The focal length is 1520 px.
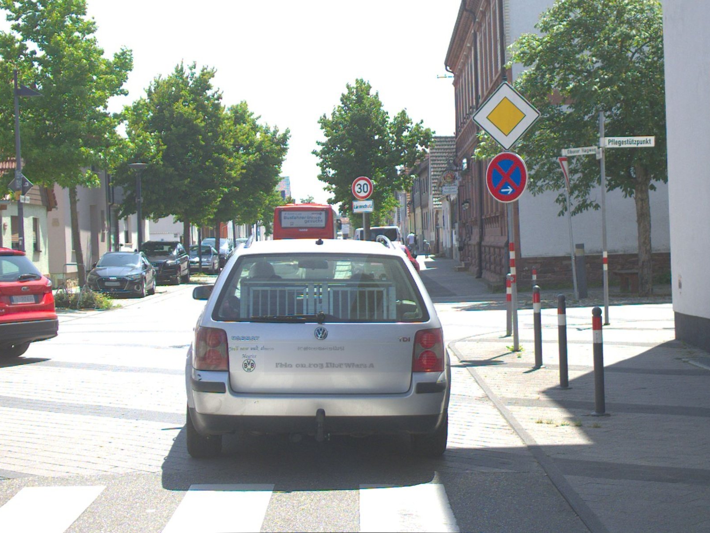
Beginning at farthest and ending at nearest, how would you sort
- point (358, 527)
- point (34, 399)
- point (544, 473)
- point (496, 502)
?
point (34, 399) → point (544, 473) → point (496, 502) → point (358, 527)

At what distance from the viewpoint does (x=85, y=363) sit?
704 inches

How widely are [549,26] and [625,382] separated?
26553mm

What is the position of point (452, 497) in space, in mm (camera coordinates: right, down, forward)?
(559, 1314, 8742)

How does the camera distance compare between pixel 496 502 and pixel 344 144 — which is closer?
pixel 496 502

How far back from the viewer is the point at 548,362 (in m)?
17.6

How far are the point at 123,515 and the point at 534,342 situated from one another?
11752 mm

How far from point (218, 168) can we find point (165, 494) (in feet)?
186

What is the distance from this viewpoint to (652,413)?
39.6 feet

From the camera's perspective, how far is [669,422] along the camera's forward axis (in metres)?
11.5

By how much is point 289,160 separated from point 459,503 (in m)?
71.3

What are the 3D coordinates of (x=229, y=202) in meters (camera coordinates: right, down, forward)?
(-5.34, -2.72, 64.66)

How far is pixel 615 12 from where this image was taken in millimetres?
33184

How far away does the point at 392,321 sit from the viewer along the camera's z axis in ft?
30.2

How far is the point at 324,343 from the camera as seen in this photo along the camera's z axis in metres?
8.98

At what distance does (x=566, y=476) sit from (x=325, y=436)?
1504 millimetres

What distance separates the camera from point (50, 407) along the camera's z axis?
1366 centimetres

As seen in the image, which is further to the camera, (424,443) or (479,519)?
(424,443)

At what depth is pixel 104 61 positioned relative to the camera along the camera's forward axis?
128 feet

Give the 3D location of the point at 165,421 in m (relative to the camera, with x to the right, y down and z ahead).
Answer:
(-1.54, 1.25, 12.31)

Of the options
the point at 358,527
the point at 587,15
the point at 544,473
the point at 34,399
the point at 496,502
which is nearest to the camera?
the point at 358,527

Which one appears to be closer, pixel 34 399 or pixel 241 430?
pixel 241 430

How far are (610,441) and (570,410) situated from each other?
1.76 m
